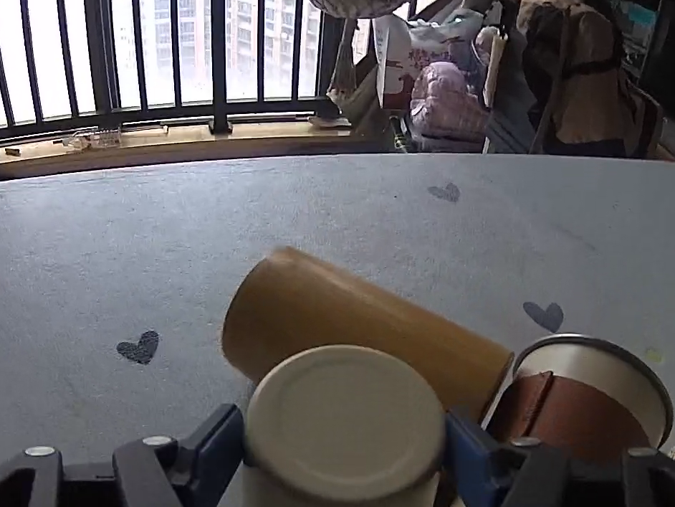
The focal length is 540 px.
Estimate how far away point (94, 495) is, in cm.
9.2
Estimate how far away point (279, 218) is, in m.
0.393
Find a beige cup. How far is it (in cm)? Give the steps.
Location: (345, 425)
Edge pixels: (245, 450), (437, 468)
Size in pixels = √((437 - 245)² + (468 - 450)²) = 193 px
Actual size ≈ 4.7 cm
Depth = focal length × actual size / size in pixels = 540 × 4.7 / 193 = 13.2 cm
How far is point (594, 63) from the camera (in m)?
0.867
